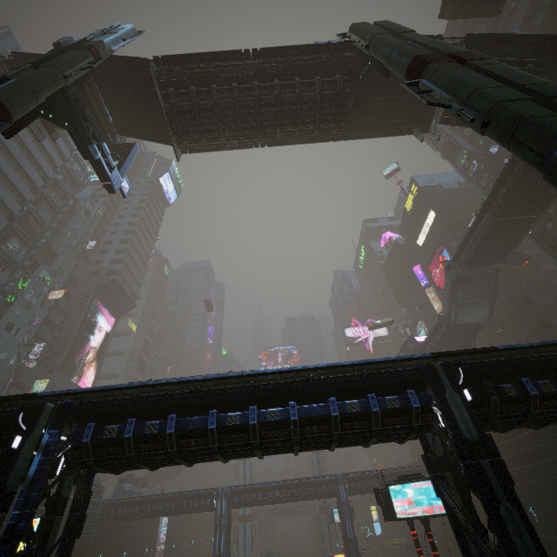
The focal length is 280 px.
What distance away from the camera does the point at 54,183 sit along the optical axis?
44906 mm

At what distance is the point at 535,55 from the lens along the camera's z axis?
1627cm

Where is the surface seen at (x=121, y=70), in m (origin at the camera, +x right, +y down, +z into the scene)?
(-10.06, -13.35, 17.84)

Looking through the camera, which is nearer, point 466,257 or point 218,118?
point 218,118

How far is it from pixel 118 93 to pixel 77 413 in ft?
67.2

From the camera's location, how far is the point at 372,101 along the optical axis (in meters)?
19.0

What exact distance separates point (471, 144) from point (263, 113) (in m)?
35.7

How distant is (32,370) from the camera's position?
129ft

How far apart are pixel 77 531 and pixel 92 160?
17.3 meters

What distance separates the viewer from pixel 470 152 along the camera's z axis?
37562mm

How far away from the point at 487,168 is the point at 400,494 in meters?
37.9

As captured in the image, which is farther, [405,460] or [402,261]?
[405,460]

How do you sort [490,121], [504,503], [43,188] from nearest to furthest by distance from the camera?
[490,121]
[504,503]
[43,188]

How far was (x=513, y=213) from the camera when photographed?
23.6 metres

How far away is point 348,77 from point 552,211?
87.5ft

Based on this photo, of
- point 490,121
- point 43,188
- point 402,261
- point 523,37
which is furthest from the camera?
point 402,261

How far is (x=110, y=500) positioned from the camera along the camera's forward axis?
33188 mm

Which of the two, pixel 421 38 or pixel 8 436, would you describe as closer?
pixel 8 436

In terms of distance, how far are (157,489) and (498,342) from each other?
86566 millimetres

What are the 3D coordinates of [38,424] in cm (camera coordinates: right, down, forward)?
(-804, 489, 934)

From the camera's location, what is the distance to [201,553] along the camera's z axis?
60.4 m

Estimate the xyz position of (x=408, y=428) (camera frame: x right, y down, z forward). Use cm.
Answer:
(438, 505, 938)

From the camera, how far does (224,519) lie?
99.5 ft
